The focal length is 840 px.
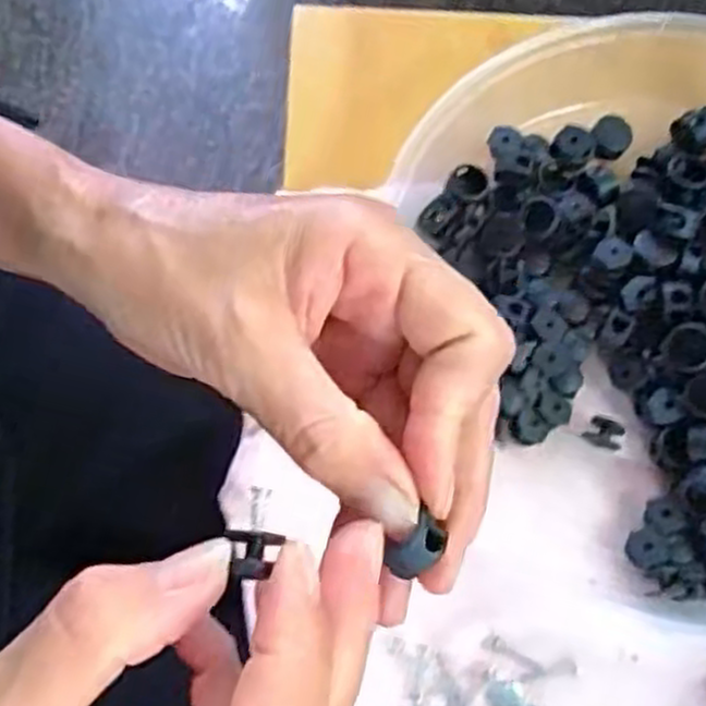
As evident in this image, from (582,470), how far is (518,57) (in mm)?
162

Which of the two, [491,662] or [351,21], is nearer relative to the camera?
[491,662]

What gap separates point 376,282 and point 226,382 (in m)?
0.044

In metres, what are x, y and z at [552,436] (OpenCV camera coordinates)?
(0.075, 0.031, 0.316)

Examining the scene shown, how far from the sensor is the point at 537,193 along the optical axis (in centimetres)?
33.9

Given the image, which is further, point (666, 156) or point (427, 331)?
point (666, 156)

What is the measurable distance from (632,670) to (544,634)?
1.28 inches

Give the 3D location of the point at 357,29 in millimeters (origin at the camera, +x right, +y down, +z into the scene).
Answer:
(2, -147, 388)

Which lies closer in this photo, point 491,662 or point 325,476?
point 325,476

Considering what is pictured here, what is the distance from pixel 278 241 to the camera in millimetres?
208

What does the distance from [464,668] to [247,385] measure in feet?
0.489

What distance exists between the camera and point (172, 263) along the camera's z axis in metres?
0.207

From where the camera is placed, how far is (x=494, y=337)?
0.649 ft

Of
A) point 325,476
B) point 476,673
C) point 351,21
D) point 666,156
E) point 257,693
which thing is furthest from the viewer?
point 351,21

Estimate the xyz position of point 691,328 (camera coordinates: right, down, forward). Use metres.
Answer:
(0.121, -0.009, 0.302)

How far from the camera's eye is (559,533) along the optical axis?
0.307 meters

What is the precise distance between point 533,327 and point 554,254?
3.3 cm

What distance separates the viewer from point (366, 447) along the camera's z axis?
196 mm

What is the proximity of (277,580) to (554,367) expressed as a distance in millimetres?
177

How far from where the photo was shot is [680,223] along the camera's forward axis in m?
0.315

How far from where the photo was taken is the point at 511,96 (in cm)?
38.3

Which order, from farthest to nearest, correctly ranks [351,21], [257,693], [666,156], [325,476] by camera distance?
[351,21]
[666,156]
[325,476]
[257,693]

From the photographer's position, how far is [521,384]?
1.027 ft
